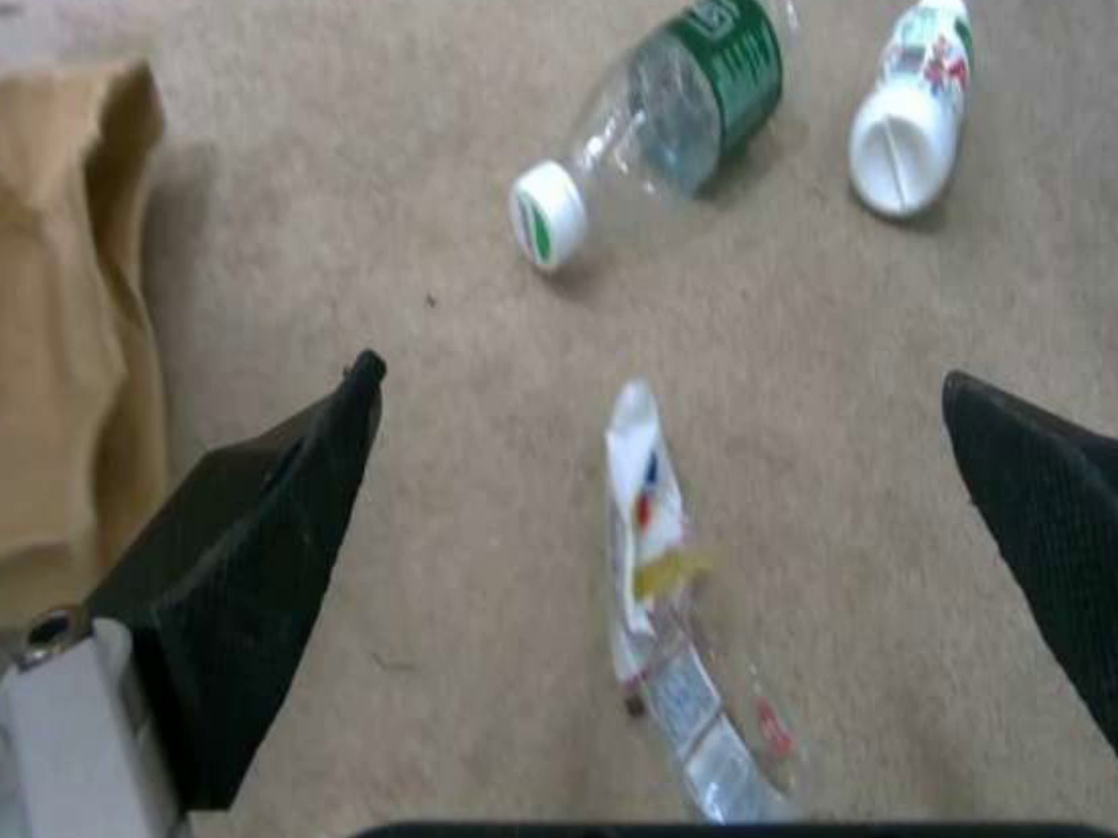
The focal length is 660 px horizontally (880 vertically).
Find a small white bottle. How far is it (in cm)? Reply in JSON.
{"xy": [906, 132], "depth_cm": 29.2}
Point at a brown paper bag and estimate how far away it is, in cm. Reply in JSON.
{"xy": [64, 375], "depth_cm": 20.4}
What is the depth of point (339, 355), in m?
0.248
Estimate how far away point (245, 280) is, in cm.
26.3
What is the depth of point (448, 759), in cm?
18.0
